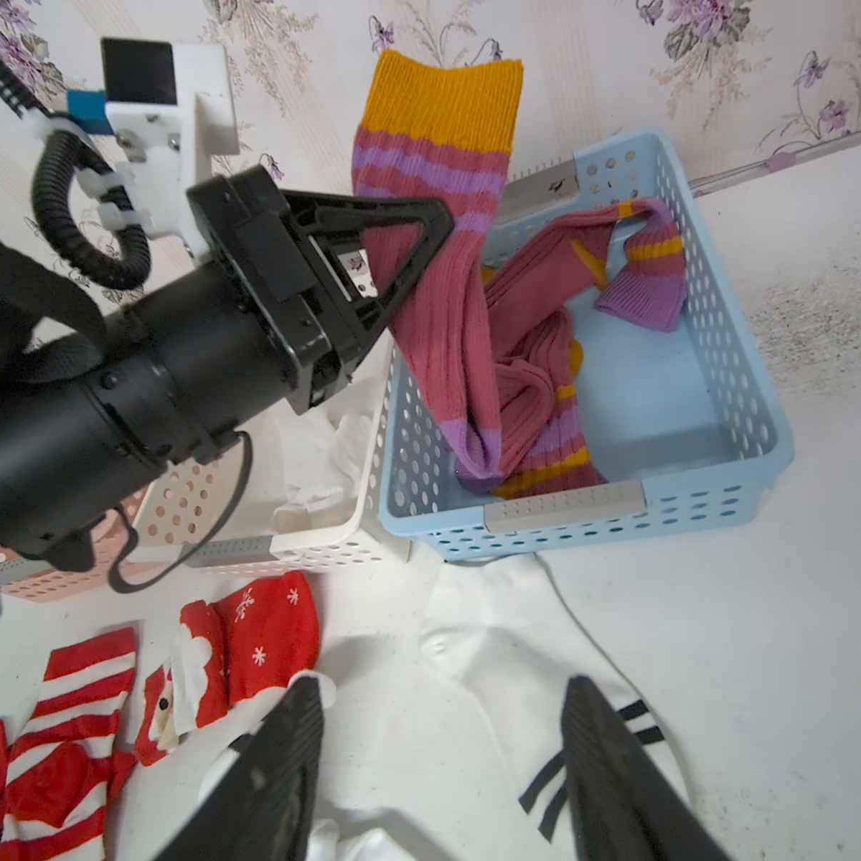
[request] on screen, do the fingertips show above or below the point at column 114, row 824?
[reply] above
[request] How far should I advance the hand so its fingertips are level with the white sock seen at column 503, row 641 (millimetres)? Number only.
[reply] 149
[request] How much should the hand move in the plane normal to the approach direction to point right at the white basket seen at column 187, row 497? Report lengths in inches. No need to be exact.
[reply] 8 to the left / 6 down
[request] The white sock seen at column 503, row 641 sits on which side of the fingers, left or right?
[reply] right
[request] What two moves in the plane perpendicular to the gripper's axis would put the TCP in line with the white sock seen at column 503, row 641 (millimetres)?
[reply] 41 to the right / 154 down
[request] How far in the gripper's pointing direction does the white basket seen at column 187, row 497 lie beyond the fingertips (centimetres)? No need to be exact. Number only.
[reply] 28
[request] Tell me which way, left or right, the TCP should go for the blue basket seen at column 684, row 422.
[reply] right
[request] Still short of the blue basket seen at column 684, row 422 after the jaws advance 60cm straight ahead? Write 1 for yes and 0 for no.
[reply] 0
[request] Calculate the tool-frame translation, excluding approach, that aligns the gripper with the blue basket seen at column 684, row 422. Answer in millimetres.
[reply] 167 to the right / 55 down
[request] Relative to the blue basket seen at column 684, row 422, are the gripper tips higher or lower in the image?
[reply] lower
